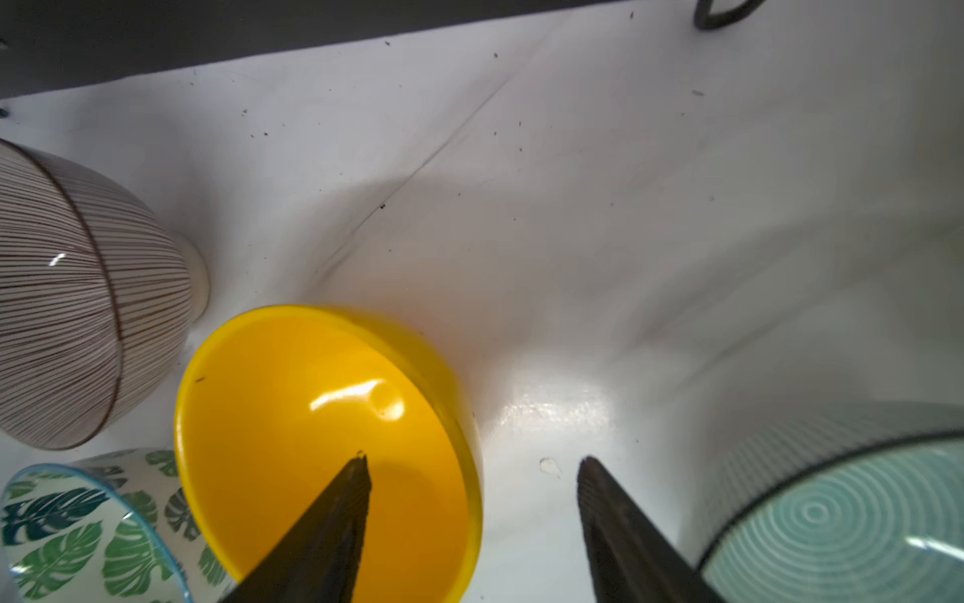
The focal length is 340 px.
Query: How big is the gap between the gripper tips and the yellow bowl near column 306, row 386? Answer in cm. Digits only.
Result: 9.1
